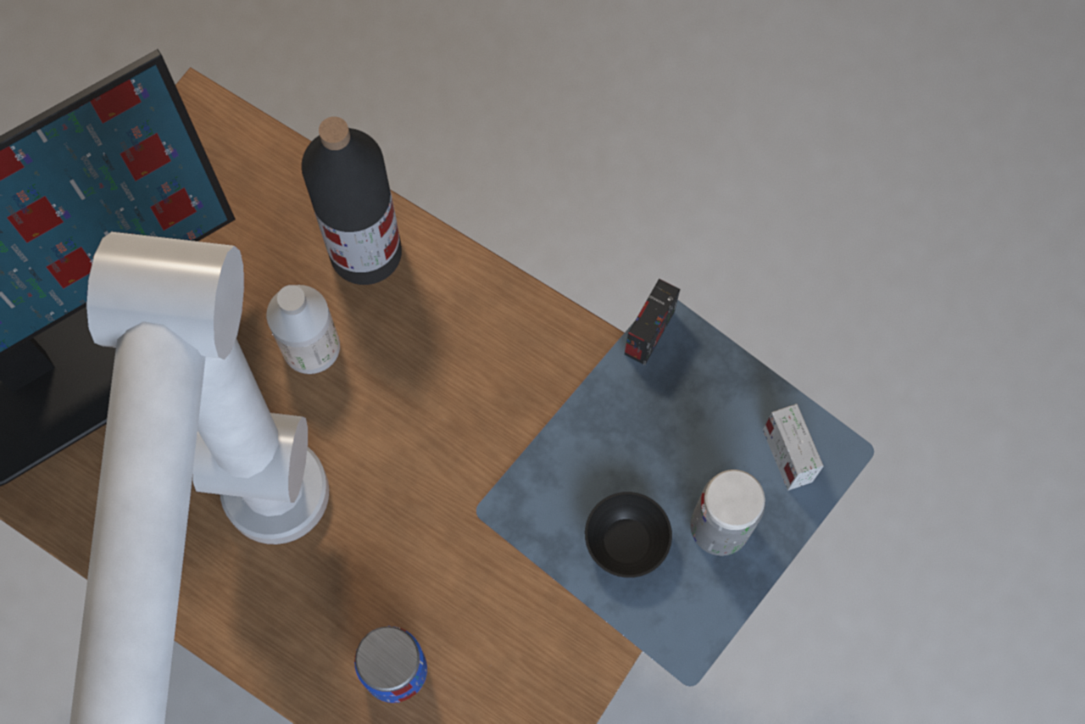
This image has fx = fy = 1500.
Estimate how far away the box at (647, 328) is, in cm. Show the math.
Real span ≈ 9.8 cm
Endpoints: (631, 357), (672, 285)
Apparent span = √((672 - 631)² + (357 - 285)²) = 83 px
Distance from the camera = focal length · real span / apparent span = 1500 · 9.8 / 83 = 177.1 cm
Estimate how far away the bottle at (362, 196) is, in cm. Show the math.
Real span ≈ 8.5 cm
Endpoints: (314, 212), (389, 188)
Apparent span = √((389 - 314)² + (212 - 188)²) = 79 px
Distance from the camera = focal length · real span / apparent span = 1500 · 8.5 / 79 = 161.4 cm
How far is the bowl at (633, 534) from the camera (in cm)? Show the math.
Real span ≈ 9.7 cm
Endpoints: (585, 534), (671, 534)
Apparent span = 671 - 585 = 86 px
Distance from the camera = focal length · real span / apparent span = 1500 · 9.7 / 86 = 169.2 cm
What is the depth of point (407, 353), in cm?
176.6
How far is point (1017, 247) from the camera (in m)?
2.723
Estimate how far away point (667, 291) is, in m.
1.710
